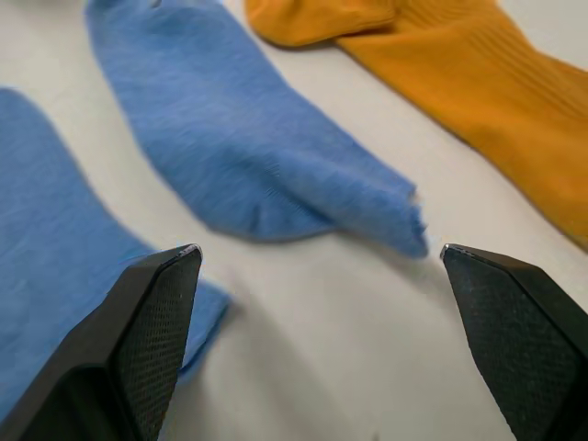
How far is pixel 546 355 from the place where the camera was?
62mm

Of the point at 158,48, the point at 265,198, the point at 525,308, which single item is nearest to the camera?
the point at 525,308

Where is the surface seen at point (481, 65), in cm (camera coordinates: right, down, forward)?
(8.6, -6.9, 16.3)

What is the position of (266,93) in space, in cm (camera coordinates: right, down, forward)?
(-1.3, -5.8, 16.7)

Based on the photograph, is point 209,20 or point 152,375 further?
point 209,20

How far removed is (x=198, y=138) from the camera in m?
0.139

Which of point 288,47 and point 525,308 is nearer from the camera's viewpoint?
point 525,308

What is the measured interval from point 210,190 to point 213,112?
37 millimetres

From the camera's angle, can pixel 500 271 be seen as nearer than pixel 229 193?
Yes

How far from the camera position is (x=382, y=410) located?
10.9 centimetres

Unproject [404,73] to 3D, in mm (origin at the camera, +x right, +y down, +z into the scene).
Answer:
(52, -68, 169)

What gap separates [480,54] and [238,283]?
14.9 centimetres

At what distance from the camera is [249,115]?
15.5 cm

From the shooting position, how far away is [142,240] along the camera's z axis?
138 millimetres

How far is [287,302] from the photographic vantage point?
0.126 meters

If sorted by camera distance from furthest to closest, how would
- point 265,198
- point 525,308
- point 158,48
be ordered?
point 158,48 > point 265,198 > point 525,308

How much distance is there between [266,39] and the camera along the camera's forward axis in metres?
0.192

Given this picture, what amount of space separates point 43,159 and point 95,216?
0.132ft

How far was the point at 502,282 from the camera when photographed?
0.076m

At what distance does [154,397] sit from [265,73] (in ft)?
0.485

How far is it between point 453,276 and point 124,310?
0.083 meters

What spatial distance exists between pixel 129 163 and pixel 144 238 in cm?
4.0

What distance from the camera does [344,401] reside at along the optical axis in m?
0.112
